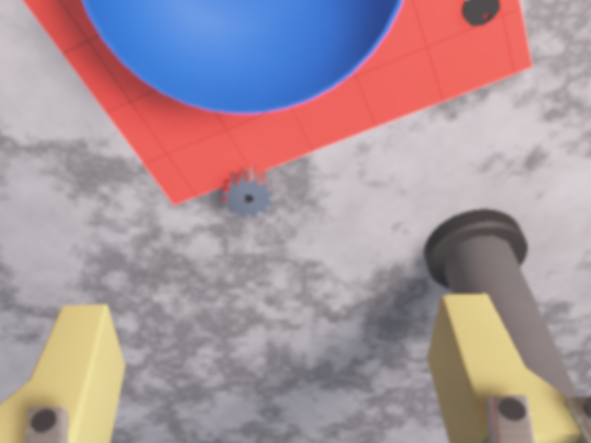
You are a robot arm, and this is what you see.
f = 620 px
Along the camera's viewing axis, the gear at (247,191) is 50.2 cm out.
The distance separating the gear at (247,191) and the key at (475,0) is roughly 21.9 cm.
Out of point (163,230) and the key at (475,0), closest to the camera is the key at (475,0).
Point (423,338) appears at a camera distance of 67.6 cm.
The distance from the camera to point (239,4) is 41.0 cm.
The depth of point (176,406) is 73.8 cm.
